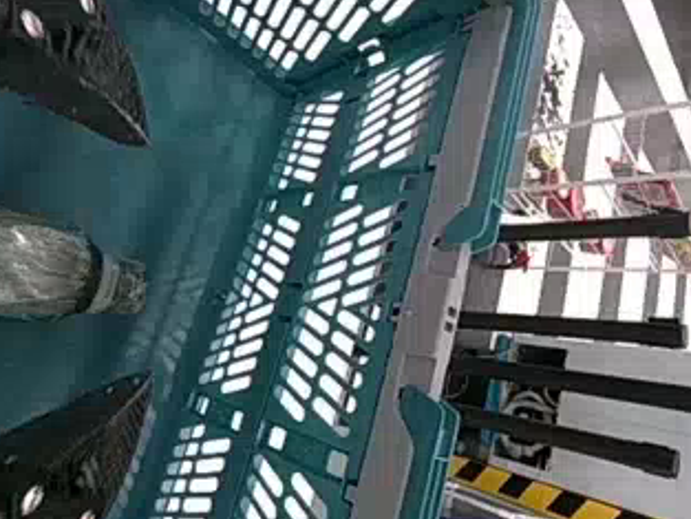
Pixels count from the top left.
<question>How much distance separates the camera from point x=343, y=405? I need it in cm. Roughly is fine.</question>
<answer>27 cm</answer>
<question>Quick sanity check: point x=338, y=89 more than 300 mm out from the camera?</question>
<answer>Yes</answer>
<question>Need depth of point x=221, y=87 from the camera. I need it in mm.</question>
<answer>414 mm</answer>
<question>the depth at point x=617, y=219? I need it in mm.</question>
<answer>1426 mm</answer>
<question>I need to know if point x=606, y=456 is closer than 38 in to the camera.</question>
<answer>No</answer>
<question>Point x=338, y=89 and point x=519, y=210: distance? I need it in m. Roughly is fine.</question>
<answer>1.73 m</answer>
